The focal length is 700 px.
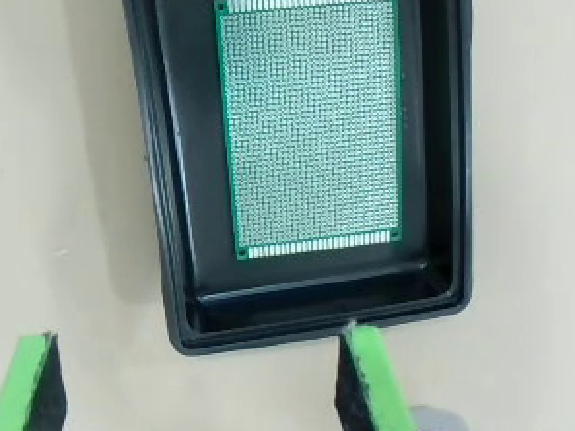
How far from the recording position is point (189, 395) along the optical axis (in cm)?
35.4

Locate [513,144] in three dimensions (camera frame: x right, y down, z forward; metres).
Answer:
(0.111, -0.033, 0.328)

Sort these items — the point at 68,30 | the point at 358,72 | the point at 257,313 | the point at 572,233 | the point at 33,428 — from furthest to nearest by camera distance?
the point at 572,233 → the point at 257,313 → the point at 358,72 → the point at 68,30 → the point at 33,428

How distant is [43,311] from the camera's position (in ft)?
1.058

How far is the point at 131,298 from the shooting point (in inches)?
12.86

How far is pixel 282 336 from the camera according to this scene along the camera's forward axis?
31.2 centimetres

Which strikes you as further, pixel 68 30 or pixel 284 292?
pixel 284 292

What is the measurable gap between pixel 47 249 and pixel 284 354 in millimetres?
129

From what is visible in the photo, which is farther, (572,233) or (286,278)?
(572,233)

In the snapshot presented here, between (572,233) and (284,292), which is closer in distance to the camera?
(284,292)

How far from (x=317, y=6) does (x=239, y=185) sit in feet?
0.281

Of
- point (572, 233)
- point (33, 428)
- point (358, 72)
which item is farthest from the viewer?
point (572, 233)

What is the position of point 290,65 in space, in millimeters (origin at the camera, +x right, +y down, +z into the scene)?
(2, -64, 293)

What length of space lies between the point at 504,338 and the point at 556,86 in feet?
0.459

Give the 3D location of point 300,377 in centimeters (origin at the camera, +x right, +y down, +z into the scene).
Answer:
(0.8, 8.5, 36.0)

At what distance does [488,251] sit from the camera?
0.349 metres

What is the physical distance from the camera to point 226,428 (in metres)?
0.366

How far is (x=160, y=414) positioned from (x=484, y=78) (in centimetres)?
23.4

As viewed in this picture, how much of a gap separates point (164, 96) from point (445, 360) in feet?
0.688

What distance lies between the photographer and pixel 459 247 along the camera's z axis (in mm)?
311

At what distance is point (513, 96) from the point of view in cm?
31.9

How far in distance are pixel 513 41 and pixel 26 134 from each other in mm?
226

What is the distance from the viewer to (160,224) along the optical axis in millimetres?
279
